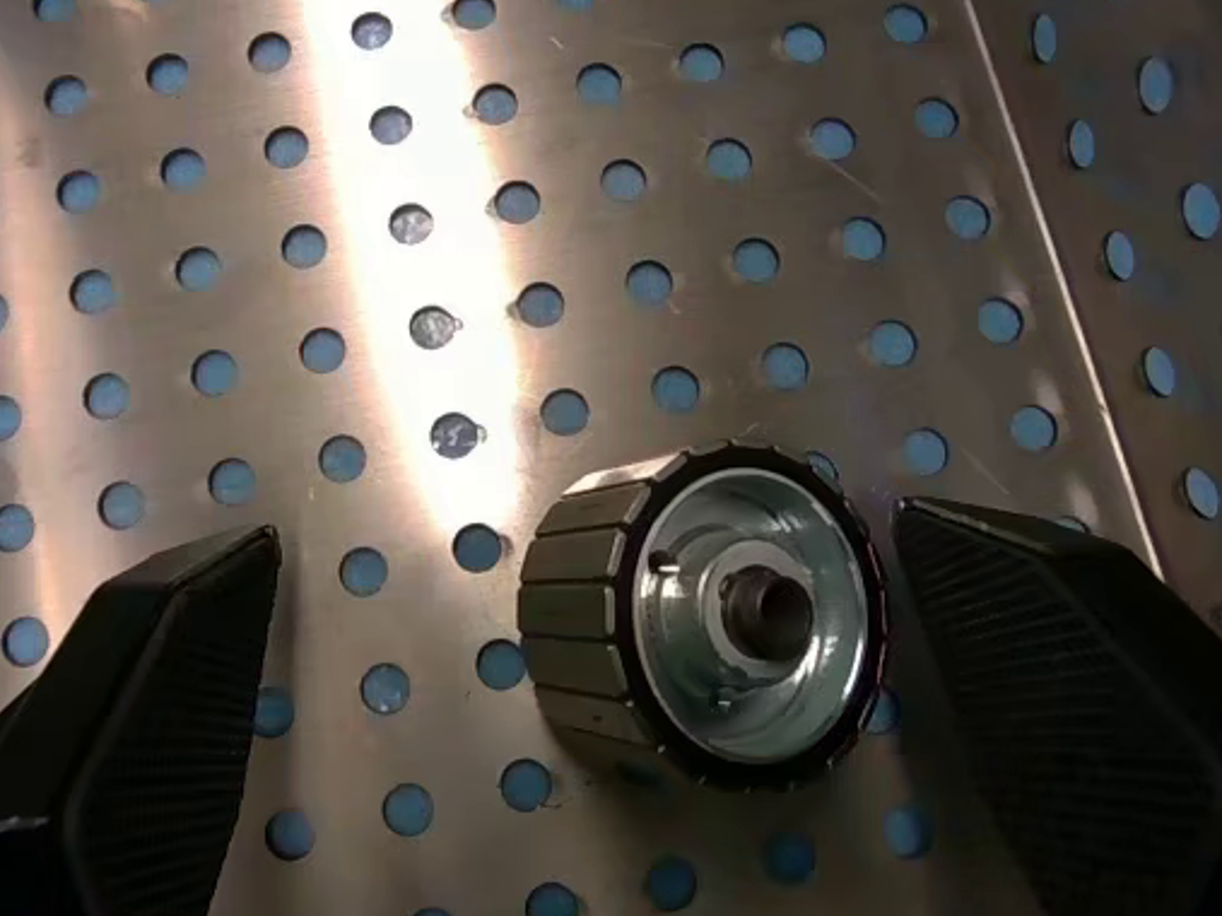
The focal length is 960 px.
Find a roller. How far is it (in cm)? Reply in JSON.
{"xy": [700, 613], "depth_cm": 8.8}
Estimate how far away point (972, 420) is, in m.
0.115
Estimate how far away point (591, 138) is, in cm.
12.4
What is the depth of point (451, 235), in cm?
12.2
